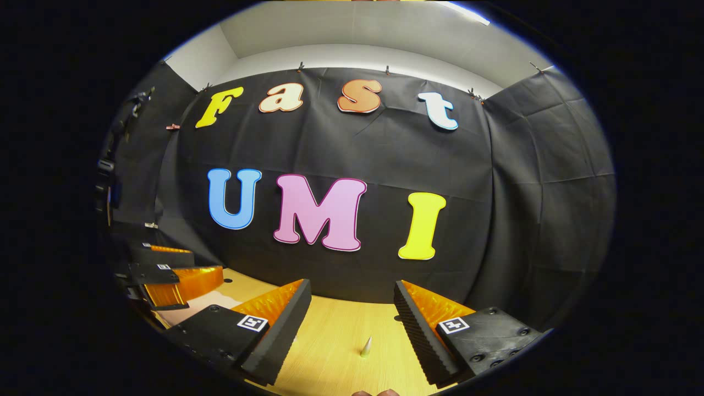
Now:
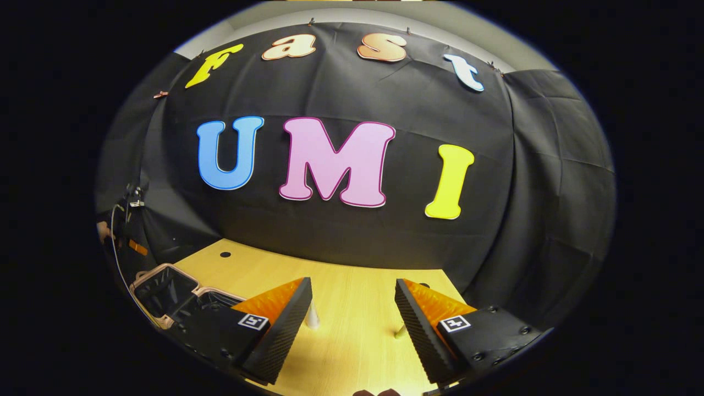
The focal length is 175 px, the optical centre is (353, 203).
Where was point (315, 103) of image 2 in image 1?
[301, 160]
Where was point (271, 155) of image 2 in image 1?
[267, 204]
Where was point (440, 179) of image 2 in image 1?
[411, 224]
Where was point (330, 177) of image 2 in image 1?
[313, 226]
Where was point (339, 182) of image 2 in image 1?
[320, 230]
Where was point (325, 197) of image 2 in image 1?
[310, 241]
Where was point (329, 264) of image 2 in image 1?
[316, 297]
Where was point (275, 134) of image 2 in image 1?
[270, 187]
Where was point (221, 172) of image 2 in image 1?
[228, 214]
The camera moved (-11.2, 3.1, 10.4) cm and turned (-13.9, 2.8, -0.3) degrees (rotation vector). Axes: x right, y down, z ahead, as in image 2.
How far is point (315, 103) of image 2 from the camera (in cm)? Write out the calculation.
Match in image 1: (301, 160)
Lens distortion: too large to triangulate
Estimated depth ~ 48.2 cm
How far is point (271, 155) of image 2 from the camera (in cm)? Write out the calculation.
Match in image 1: (267, 204)
Lens distortion: too large to triangulate
Estimated depth ~ 52.5 cm
